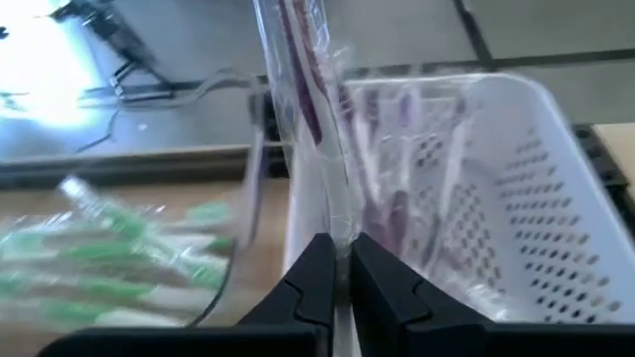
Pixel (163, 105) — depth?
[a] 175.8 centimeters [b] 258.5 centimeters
a
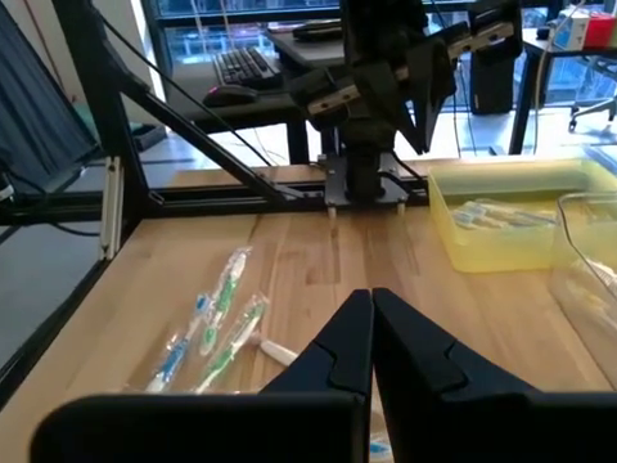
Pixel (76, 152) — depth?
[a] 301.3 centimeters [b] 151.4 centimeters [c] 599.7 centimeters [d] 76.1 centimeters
a
